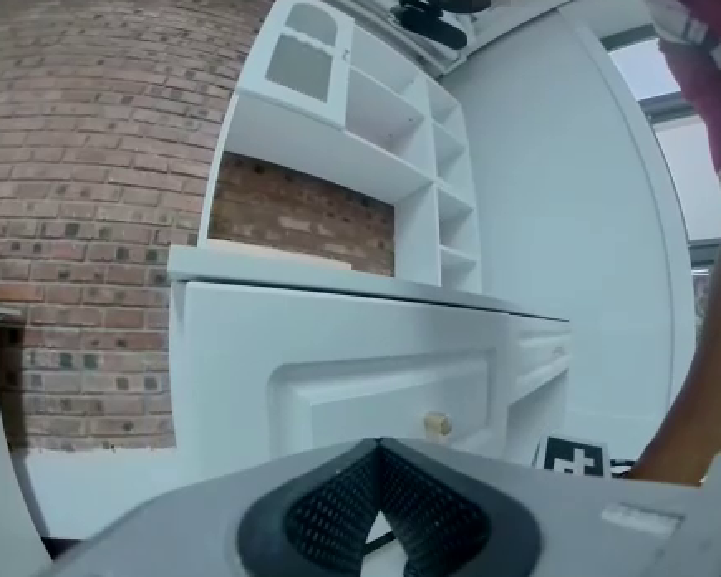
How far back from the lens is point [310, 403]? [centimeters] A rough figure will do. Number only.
15
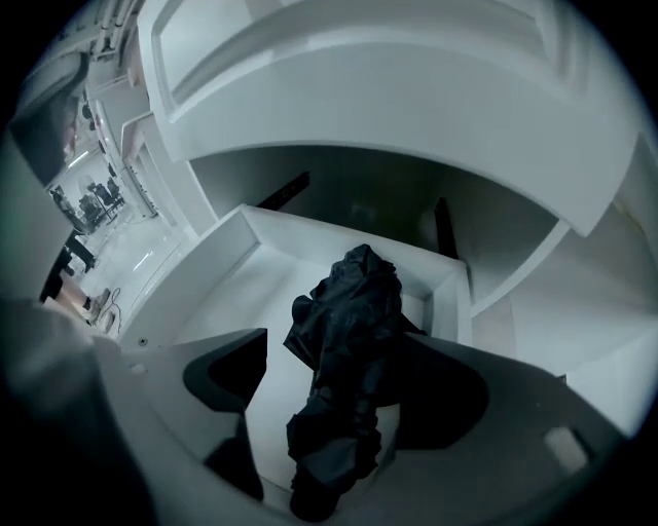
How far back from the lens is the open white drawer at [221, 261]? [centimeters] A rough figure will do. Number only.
22
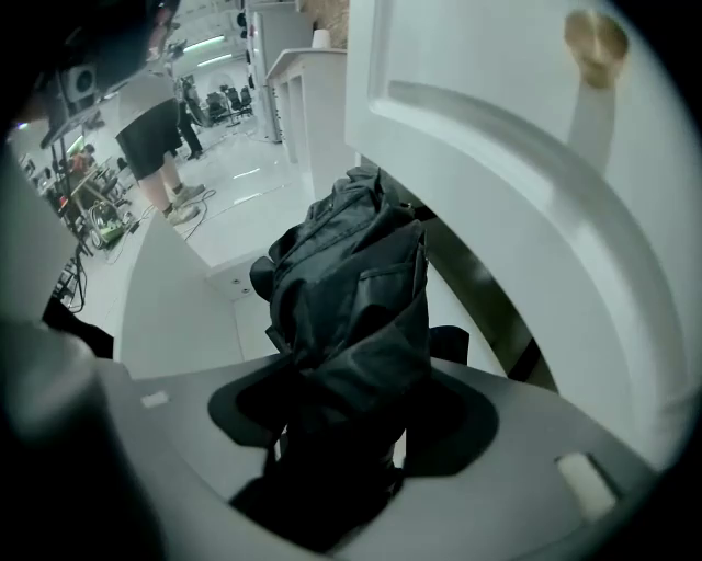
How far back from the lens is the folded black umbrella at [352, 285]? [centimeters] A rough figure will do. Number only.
9
